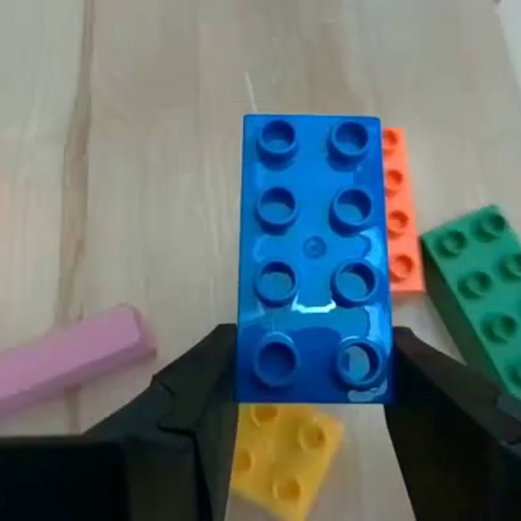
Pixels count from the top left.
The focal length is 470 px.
Would a 70 mm slot accommodate the blue eight-stud plastic brick located at 314,255 widthwise?
Yes.

I'm trying to tell which is farther from the camera, the green brick located at 507,297 or the blue eight-stud plastic brick located at 314,255.
green brick

What's the straight distance from the pink bar located at 23,372 over to the blue eight-stud plastic brick located at 314,255 in mm? Leave out the unit.
101

What's the span of the blue eight-stud plastic brick located at 314,255 along its longest direction in mm? Leave out the unit.
64

